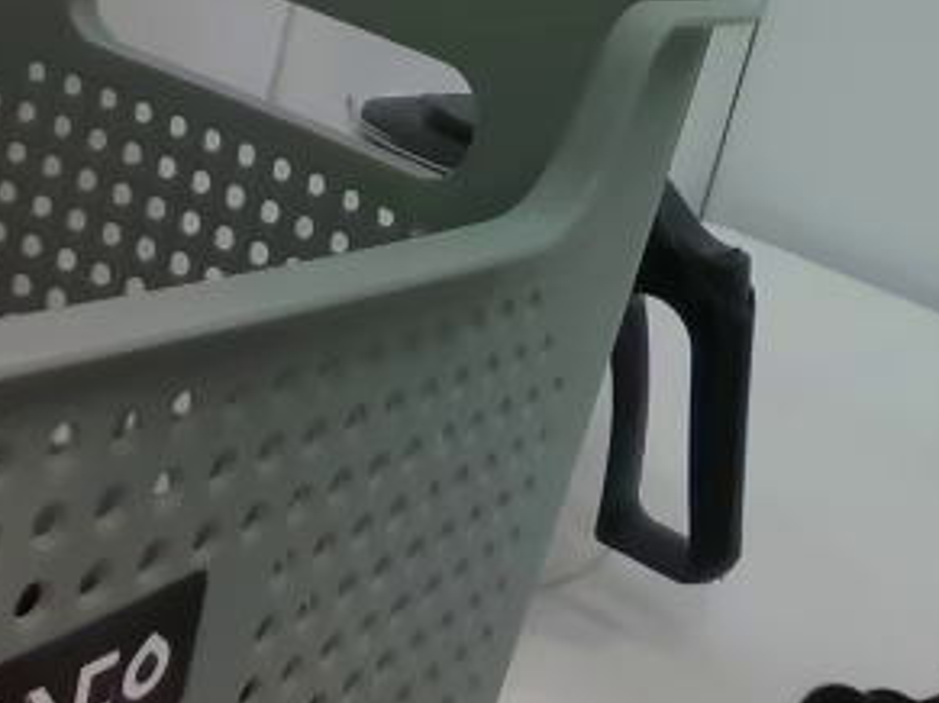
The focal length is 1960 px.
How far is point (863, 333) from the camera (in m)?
0.868
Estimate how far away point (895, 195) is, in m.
0.952
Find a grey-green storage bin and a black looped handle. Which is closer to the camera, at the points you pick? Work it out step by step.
Grey-green storage bin: pixel (153, 417), depth ≈ 24.0 cm
Black looped handle: pixel (692, 272), depth ≈ 50.8 cm
Depths: 24.0 < 50.8
Answer: grey-green storage bin
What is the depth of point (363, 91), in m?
0.705
